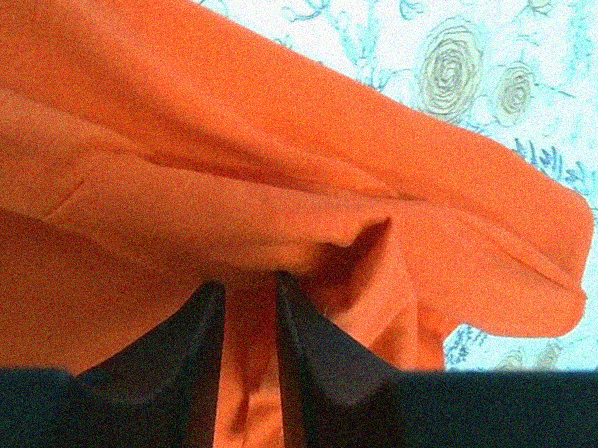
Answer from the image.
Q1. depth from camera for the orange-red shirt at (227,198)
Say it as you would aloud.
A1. five inches

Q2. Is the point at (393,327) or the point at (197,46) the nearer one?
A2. the point at (197,46)

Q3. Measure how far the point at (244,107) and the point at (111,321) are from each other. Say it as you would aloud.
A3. three inches

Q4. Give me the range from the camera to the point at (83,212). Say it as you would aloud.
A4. five inches

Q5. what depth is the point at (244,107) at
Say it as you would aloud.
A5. five inches

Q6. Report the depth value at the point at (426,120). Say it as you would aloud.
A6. seven inches

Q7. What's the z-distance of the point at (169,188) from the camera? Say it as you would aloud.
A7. five inches

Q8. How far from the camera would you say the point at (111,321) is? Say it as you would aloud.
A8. five inches

